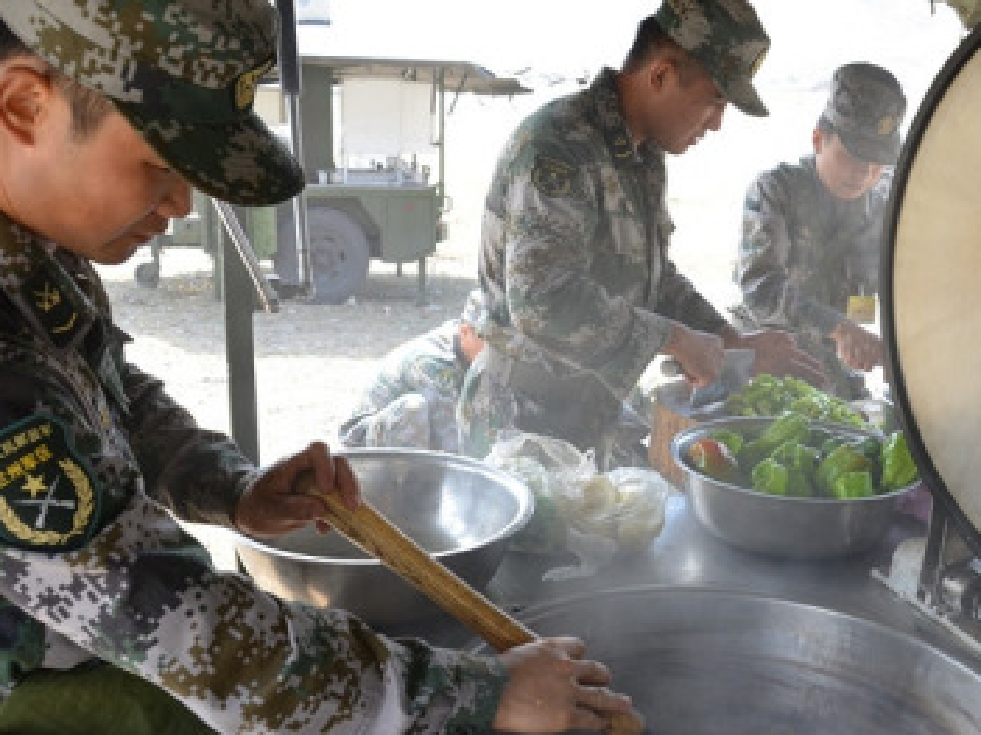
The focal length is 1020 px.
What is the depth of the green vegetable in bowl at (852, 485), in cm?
280.1
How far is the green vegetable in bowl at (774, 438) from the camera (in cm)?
315.2
